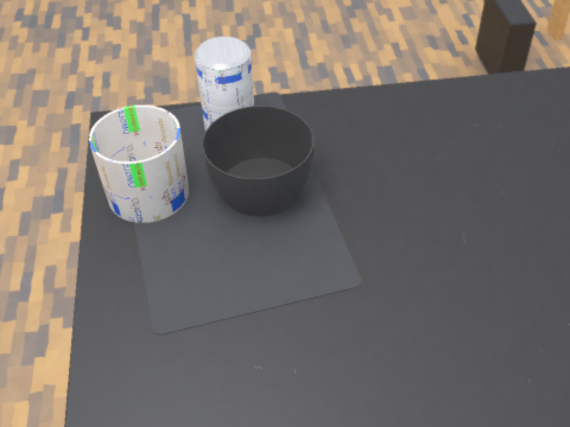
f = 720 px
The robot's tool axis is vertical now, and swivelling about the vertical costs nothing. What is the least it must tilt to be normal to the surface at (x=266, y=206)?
73°.

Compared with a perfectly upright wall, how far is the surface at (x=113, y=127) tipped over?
0°.

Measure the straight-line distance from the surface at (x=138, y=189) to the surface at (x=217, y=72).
7 inches.

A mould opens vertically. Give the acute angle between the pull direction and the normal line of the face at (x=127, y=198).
89°.

